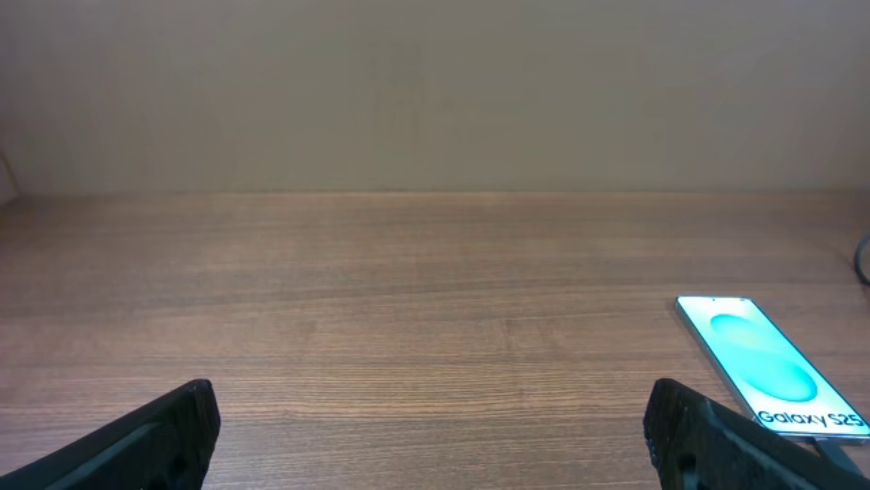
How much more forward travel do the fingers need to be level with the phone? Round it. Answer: 17 cm.
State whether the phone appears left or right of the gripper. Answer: The answer is right.
